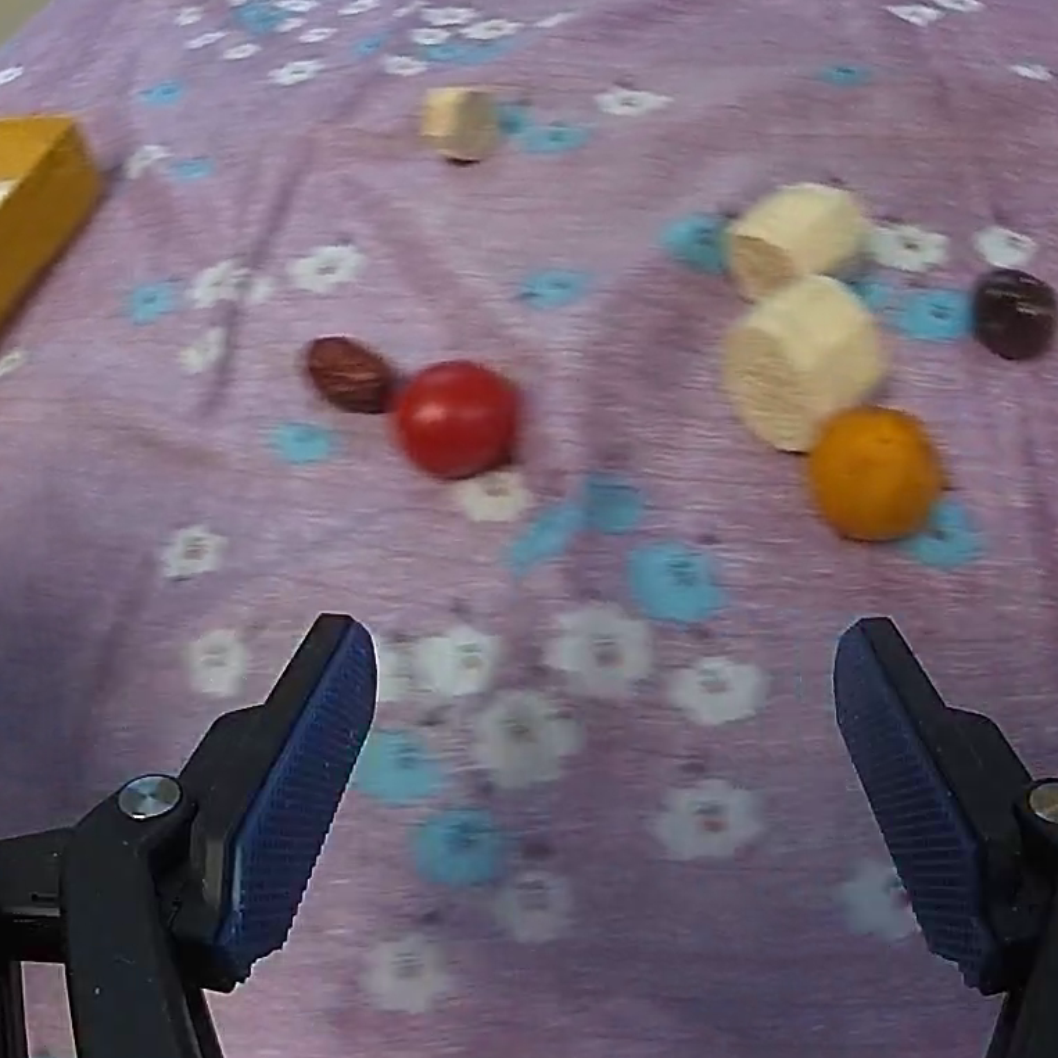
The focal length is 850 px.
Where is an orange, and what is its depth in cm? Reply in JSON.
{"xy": [875, 466], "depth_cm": 18.1}
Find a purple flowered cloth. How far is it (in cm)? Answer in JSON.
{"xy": [605, 999], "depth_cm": 13.6}
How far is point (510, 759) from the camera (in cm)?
17.1
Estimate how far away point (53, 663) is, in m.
0.194
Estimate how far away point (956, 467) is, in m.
0.205
